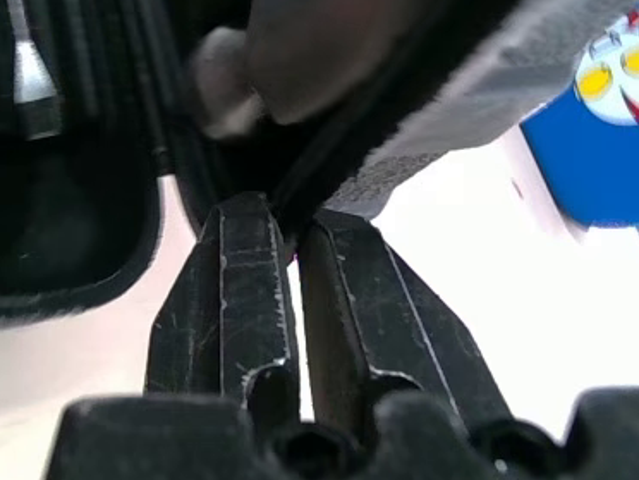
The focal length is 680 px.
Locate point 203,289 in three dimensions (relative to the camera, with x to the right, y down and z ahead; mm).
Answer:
(-13, 6, 77)

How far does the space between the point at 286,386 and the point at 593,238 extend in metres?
0.514

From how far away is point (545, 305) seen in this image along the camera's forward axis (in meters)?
0.399

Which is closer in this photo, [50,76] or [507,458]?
[507,458]

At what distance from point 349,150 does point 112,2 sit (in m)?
0.092

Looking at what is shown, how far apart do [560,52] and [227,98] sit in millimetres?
58

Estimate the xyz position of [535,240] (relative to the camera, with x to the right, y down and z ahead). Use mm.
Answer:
(127, -1, 421)

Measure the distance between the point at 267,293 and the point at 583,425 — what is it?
0.108 feet

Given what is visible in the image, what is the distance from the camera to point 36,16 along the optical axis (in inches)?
5.87

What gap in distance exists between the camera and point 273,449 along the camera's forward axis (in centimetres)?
6.1

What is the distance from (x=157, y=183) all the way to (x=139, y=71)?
0.091 feet

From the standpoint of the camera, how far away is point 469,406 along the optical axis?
67mm

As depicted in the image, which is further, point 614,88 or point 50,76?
point 614,88

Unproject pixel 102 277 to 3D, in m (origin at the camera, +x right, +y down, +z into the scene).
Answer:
(-0.040, 0.007, 0.124)

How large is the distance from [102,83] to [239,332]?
98 millimetres

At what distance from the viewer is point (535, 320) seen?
379 mm

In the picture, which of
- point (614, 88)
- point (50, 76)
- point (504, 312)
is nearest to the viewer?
point (50, 76)

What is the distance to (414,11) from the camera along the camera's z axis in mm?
82

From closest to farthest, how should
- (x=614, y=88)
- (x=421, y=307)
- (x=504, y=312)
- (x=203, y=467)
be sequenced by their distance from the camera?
1. (x=203, y=467)
2. (x=421, y=307)
3. (x=504, y=312)
4. (x=614, y=88)

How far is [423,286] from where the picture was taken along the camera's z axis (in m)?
0.082

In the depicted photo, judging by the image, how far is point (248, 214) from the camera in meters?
0.097

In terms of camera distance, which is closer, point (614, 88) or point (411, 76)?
point (411, 76)

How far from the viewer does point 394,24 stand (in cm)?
8.5
